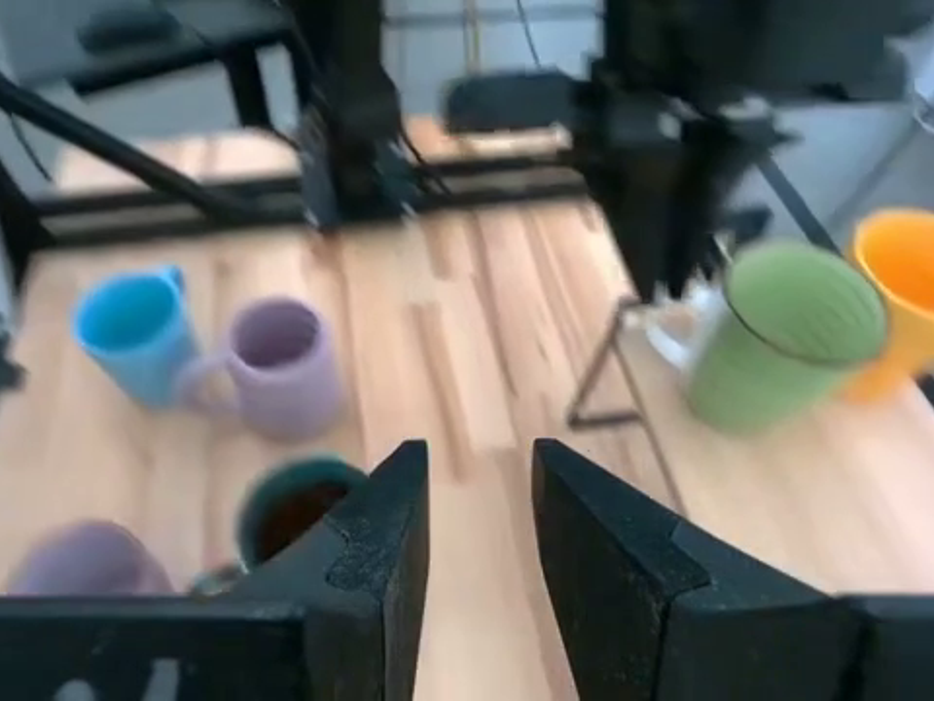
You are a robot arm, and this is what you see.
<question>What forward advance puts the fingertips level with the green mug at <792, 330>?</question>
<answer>265 mm</answer>
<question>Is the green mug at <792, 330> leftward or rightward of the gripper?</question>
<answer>Right</answer>
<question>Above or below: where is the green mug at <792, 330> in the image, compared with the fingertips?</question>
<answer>Above</answer>
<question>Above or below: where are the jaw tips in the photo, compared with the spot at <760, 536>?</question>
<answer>Above</answer>
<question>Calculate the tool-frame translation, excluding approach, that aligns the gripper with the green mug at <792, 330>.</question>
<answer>Right 211 mm, down 65 mm</answer>
